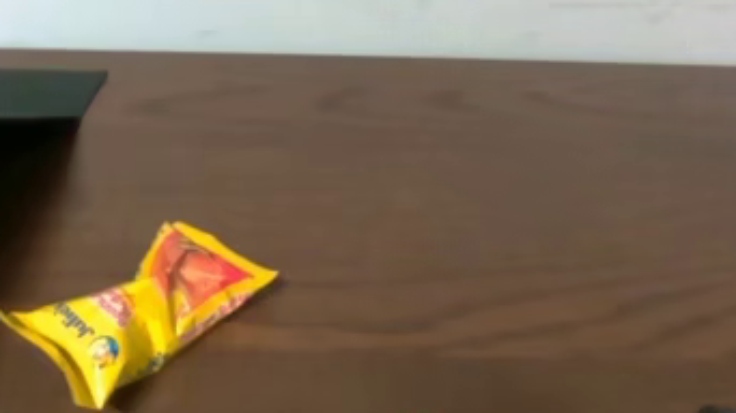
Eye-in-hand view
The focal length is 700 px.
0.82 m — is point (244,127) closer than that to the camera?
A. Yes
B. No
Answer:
A
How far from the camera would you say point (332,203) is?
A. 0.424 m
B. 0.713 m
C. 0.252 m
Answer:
A
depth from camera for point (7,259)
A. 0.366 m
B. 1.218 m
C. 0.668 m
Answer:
A
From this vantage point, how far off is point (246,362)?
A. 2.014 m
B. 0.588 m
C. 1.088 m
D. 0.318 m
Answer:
D
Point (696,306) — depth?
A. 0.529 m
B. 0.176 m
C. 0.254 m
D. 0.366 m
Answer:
D
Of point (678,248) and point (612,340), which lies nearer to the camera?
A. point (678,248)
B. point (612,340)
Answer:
B
